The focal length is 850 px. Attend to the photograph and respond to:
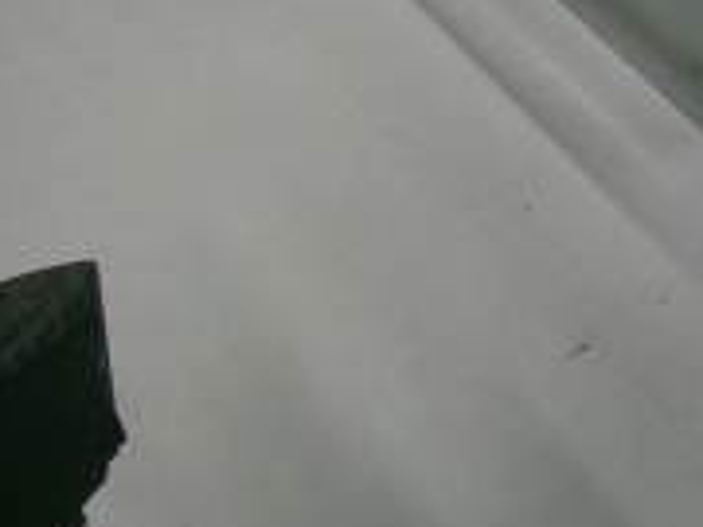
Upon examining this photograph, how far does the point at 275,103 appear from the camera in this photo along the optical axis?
17.8 centimetres

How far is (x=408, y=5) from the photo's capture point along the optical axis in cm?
18.6

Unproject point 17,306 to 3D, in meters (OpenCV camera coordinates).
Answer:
(-0.031, 0.004, 0.084)

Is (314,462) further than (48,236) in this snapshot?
No

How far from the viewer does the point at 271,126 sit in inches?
6.91

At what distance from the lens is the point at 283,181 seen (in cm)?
17.0

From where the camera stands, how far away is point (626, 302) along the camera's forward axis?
153mm

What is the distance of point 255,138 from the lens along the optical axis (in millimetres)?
175

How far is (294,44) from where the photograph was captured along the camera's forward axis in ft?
0.603

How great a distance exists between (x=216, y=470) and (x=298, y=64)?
85mm

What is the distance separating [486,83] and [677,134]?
0.133 ft

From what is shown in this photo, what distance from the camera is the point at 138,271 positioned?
6.47 inches

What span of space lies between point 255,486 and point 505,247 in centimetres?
6.2

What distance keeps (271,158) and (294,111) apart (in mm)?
12

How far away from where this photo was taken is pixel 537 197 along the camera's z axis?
6.42 inches

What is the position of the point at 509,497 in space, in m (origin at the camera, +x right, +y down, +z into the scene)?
(0.027, 0.039, 0.140)

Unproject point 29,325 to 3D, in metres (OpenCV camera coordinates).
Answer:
(-0.029, 0.006, 0.081)

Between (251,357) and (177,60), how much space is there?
0.070 m

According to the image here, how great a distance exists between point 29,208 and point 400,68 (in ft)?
0.260

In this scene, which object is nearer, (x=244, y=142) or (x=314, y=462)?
(x=314, y=462)
